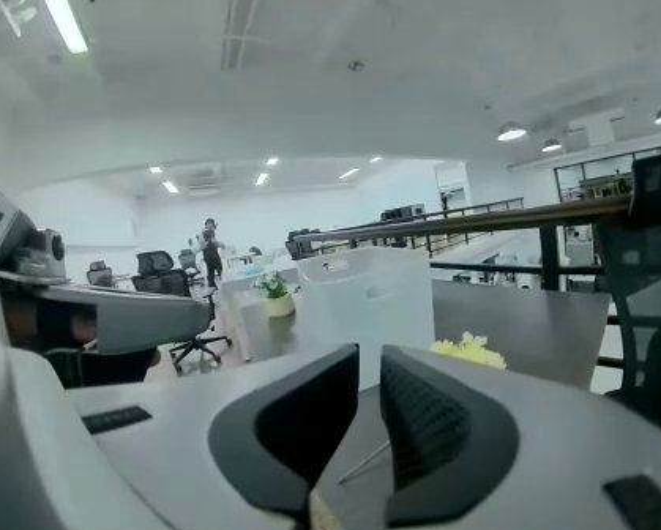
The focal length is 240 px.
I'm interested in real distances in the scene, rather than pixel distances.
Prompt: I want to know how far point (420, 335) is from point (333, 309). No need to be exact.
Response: ~8 in.

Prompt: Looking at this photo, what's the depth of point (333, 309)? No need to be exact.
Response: ~16 in.

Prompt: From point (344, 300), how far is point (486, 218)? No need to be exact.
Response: ~28 in.

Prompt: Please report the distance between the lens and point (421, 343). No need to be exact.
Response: ~18 in.

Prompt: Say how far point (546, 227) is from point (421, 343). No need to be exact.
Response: ~24 in.

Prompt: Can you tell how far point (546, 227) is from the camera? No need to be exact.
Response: ~23 in.

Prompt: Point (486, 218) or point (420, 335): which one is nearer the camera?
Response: Point (420, 335).

